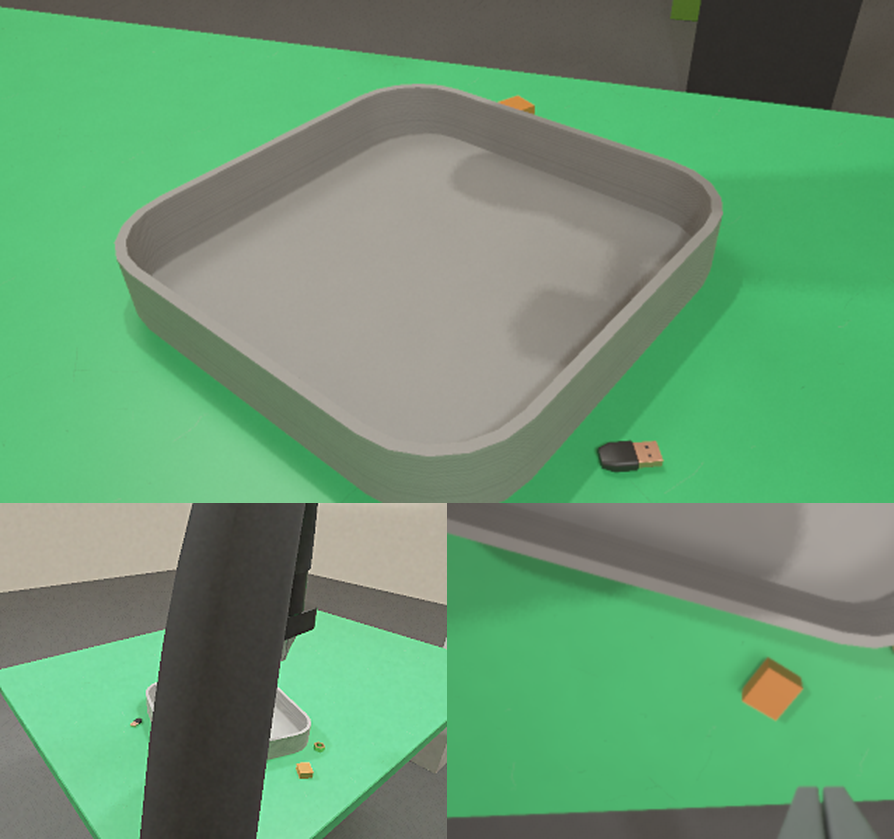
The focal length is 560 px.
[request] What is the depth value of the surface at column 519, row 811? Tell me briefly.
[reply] 40.0 cm or so.
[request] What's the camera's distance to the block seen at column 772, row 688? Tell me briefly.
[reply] I'd say 31.8 cm.
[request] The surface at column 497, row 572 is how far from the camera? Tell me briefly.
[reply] Somewhere near 31.7 cm.
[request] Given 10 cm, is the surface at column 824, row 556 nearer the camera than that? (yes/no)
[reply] no
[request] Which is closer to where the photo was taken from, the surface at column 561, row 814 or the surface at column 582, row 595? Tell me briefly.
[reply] It's the surface at column 582, row 595.
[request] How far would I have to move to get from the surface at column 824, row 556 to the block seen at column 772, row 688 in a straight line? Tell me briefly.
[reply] It's about 8.0 cm.
